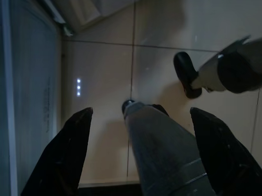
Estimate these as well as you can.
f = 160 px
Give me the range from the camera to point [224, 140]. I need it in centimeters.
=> 7.5 cm
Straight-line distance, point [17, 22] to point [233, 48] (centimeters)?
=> 41.3 cm
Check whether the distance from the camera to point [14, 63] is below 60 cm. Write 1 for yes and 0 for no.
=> 1
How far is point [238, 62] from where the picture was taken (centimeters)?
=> 30.7 cm
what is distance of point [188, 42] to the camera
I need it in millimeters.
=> 638 mm
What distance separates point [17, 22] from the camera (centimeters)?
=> 29.3 cm
